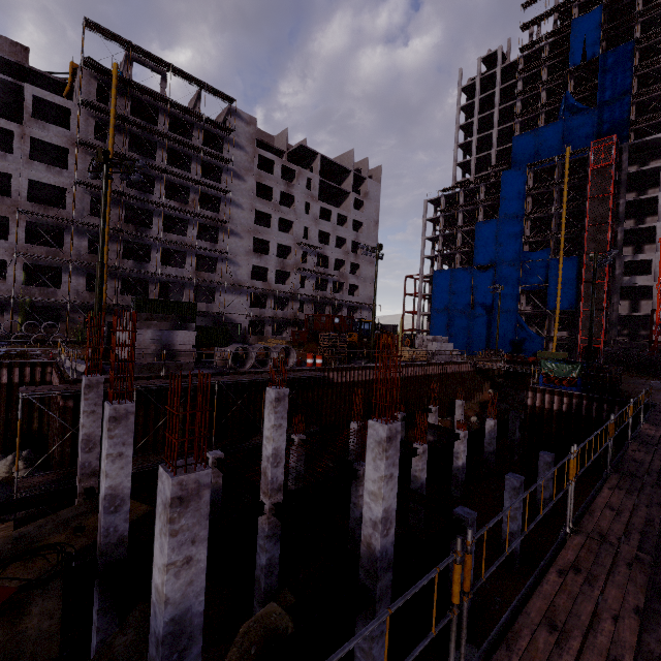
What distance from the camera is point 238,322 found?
46.6 meters

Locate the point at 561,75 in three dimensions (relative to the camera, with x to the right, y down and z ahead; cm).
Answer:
(3881, -4280, 5556)

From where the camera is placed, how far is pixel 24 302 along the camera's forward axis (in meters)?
31.7

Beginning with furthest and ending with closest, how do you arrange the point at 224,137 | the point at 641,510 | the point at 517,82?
the point at 517,82 → the point at 224,137 → the point at 641,510

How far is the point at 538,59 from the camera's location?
202ft

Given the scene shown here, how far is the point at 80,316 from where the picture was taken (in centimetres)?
3459

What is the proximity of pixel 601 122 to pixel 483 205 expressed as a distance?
18935 mm

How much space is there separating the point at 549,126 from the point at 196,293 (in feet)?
211

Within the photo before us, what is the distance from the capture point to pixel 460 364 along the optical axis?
41.4m

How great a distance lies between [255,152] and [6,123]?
26.3m

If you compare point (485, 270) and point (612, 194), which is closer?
point (612, 194)

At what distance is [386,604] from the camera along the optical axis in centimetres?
846

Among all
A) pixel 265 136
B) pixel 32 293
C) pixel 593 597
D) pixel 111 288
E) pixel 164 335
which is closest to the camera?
pixel 593 597

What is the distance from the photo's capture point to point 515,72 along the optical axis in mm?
65062

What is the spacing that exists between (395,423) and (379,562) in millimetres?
3408

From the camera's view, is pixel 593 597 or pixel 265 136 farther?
pixel 265 136

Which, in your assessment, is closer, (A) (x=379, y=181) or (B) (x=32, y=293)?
(B) (x=32, y=293)

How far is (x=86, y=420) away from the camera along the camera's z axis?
12242mm

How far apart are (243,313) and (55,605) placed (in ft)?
136

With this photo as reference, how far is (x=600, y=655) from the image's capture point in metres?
3.31

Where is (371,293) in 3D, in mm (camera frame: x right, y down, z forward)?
(8085, -7266, 65500)

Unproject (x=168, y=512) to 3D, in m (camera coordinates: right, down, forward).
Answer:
(-2.34, 2.64, 4.78)

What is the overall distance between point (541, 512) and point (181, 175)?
45.6 meters
